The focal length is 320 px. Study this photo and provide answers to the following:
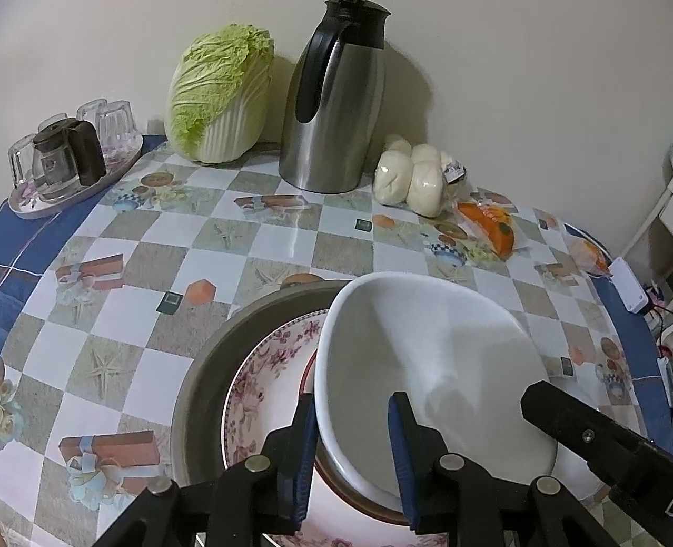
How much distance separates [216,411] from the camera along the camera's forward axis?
0.163 meters

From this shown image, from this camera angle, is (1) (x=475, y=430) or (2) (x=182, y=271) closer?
(1) (x=475, y=430)

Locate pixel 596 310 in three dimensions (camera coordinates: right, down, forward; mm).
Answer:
(422, 43, 399)

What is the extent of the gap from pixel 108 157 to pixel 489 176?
2.221ft

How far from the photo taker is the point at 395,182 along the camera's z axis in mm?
413

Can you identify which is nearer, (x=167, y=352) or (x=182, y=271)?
(x=167, y=352)

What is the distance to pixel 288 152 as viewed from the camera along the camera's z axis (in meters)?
0.428

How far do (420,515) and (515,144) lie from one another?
2.010 feet

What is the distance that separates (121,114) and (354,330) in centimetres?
54.9

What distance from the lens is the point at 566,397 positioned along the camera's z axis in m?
0.102

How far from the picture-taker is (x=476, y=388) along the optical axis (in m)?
0.149

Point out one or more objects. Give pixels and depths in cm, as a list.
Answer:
- round metal basin (200, 379): 17.1 cm
- orange packet (490, 221): 42.1 cm
- steel thermos jug (332, 105): 36.7 cm
- floral plate (269, 379): 20.0 cm
- plain white bowl (432, 358): 16.1 cm
- cabbage (219, 95): 35.1 cm

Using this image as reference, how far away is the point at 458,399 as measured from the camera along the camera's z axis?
0.152 m

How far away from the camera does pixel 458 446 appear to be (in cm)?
13.9

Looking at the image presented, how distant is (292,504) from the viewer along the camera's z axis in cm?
6.3

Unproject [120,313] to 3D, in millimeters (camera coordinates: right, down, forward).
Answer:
(-204, 30, 254)

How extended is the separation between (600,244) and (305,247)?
709 mm

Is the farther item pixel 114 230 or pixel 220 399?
pixel 114 230
